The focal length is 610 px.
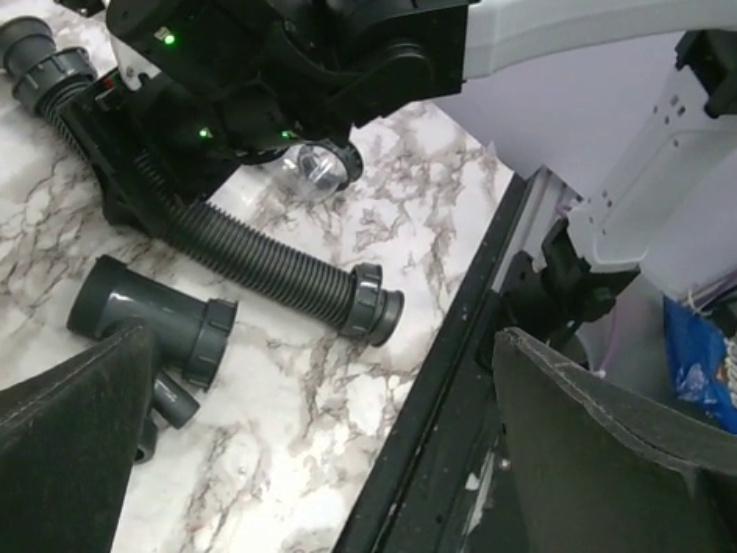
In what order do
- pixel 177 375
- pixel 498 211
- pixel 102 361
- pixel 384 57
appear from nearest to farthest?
pixel 102 361, pixel 384 57, pixel 177 375, pixel 498 211

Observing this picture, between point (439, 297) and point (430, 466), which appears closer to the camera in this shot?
point (430, 466)

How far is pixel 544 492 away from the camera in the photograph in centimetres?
11.4

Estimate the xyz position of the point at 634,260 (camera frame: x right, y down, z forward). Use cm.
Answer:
(23.9, -1.5, 55.4)

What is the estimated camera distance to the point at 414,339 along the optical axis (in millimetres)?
592

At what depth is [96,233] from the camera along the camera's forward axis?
469 millimetres

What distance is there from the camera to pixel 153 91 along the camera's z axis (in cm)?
36.1

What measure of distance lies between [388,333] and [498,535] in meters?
0.193

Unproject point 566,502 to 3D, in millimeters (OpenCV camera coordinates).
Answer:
(33, 38, 103)

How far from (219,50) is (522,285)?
473 millimetres

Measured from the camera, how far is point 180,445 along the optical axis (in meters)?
0.420

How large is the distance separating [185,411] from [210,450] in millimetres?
52

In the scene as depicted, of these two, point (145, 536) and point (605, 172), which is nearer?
point (145, 536)

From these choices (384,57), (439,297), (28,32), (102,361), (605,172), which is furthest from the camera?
(605,172)

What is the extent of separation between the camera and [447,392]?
0.582m

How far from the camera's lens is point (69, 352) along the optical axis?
41.2 centimetres

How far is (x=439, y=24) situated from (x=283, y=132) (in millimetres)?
100

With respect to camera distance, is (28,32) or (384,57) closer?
(384,57)

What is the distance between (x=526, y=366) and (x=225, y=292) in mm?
408

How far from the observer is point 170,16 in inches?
10.62

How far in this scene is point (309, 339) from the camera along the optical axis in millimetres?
527

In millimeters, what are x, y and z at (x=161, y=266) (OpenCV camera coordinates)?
(-166, -8, 485)

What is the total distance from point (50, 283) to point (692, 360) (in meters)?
0.731
